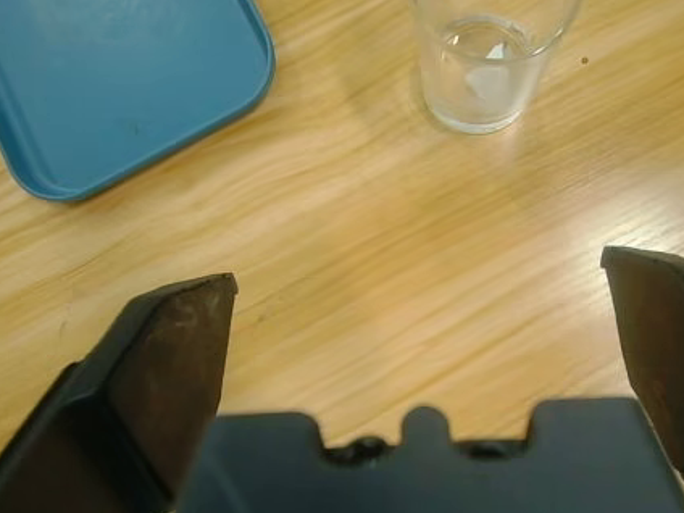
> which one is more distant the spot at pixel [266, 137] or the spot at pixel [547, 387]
spot at pixel [266, 137]
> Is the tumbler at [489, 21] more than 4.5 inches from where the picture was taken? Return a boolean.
true
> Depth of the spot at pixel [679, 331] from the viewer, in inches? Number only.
3
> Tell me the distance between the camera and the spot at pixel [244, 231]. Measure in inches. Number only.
12
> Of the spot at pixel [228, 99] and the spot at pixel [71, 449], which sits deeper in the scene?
spot at pixel [228, 99]
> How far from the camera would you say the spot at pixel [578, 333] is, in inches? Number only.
10
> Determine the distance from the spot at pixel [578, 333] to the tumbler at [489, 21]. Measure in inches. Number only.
7
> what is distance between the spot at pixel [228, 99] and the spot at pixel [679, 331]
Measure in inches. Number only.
11
